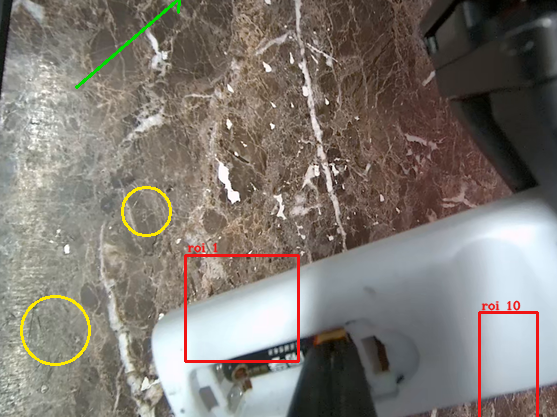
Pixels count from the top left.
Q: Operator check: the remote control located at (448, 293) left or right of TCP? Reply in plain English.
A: I'm going with right.
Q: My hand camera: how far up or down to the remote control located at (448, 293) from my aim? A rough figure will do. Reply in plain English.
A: Shift 0.02 m up to line up.
